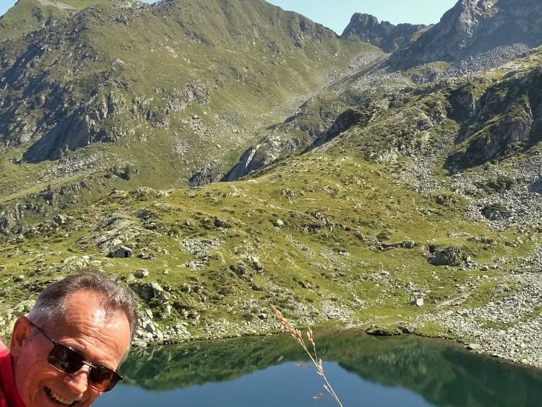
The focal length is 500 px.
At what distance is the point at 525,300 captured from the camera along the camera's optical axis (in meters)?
64.7

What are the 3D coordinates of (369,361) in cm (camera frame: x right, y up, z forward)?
(1177, -1838, 5806)

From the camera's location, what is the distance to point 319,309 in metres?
75.2

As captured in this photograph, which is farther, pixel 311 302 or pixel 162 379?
pixel 311 302

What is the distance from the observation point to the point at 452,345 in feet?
194

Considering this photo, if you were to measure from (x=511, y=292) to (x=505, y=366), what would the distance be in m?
20.8

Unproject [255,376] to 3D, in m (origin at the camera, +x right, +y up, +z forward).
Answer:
(-1.22, -18.67, 55.98)

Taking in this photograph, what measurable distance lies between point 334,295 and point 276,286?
29.8 ft

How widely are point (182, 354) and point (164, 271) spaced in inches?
646

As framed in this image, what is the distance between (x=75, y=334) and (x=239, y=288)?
242 ft

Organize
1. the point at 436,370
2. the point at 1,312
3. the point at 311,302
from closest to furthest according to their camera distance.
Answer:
the point at 436,370 < the point at 1,312 < the point at 311,302

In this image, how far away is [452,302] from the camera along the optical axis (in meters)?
71.5

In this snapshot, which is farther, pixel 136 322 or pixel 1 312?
pixel 1 312

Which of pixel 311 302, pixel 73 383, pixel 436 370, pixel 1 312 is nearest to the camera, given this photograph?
pixel 73 383

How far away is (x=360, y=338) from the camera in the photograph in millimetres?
65216

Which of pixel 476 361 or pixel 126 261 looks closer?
pixel 476 361

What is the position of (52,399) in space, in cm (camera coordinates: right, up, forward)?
(-170, -157, 445)

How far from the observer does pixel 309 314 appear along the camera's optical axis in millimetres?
73865

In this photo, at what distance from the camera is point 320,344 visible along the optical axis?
208ft

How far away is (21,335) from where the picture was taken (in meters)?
4.52

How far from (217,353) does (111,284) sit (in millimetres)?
61446

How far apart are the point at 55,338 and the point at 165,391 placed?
172 feet

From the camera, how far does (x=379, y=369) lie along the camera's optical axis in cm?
5548
